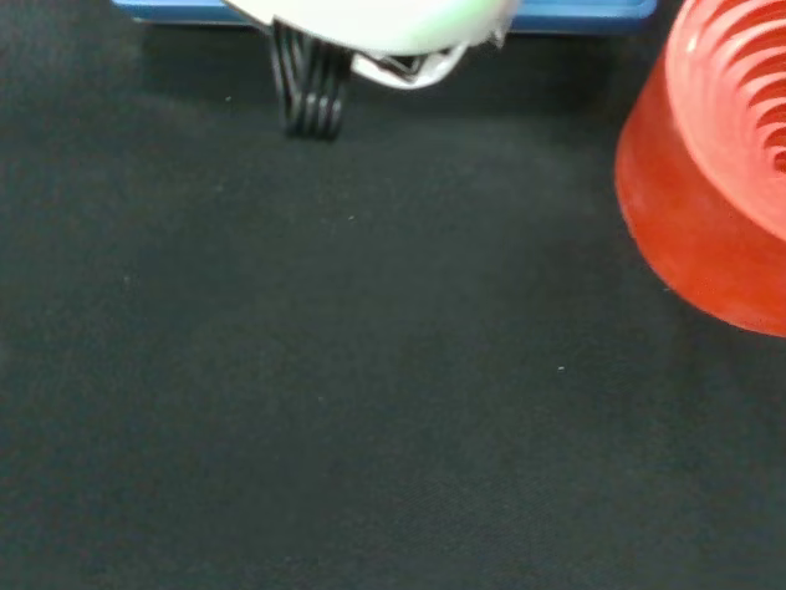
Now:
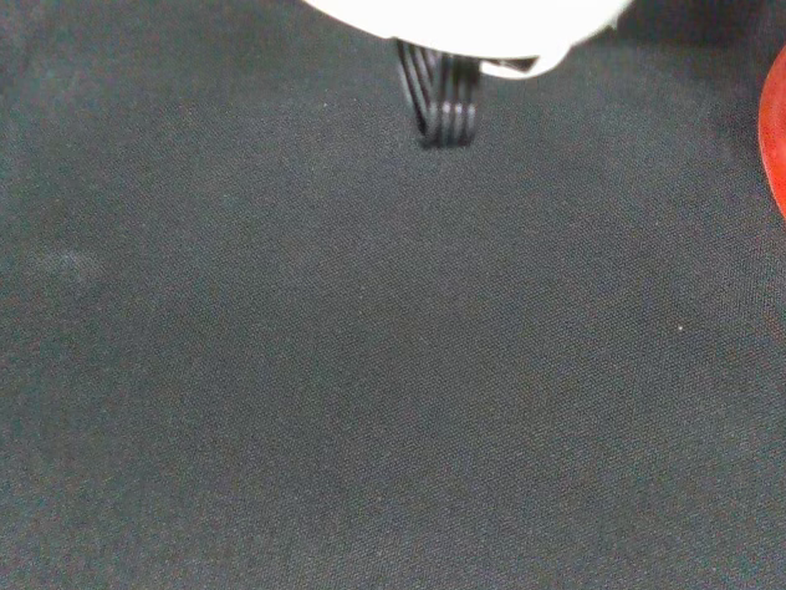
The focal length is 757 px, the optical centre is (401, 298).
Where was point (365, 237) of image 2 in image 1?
[263, 307]
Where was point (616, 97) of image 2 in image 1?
[487, 164]
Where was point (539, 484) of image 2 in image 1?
[441, 529]
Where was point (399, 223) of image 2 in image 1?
[296, 291]
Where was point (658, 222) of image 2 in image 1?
[534, 272]
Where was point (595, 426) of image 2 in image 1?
[491, 467]
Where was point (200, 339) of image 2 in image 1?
[107, 417]
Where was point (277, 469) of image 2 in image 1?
[186, 539]
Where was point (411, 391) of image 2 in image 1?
[314, 449]
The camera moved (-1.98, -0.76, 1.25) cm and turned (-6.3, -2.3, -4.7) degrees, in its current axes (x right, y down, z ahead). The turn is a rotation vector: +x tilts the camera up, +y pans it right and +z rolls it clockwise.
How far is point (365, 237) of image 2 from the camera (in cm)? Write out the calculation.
Same point in image 1: (263, 307)
Lens distortion: small
Without the rotation = (263, 307) rotated by (6.3, 2.3, 4.7) degrees = (297, 214)
Parallax in x = 297 - 365 = -68 px
Pixels from centre = 297 - 401 = -104 px
Depth = (focal length · move right - pixels from centre · move ahead) / parallax = (757 · (-1.98) - (-104) · 1.25) / (-68) = (-1498.86 - (-130)) / (-68) = -1368.86 / (-68) = 20.1 cm
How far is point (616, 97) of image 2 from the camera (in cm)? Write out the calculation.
Same point in image 1: (487, 164)
Lens distortion: small
Without the rotation = (487, 164) rotated by (6.3, 2.3, 4.7) degrees = (535, 84)
Parallax in x = 535 - 616 = -81 px
Pixels from centre = 535 - 401 = 134 px
Depth = (focal length · move right - pixels from centre · move ahead) / parallax = (757 · (-1.98) - 134 · 1.25) / (-81) = (-1498.86 - 167.5) / (-81) = -1666.36 / (-81) = 20.6 cm
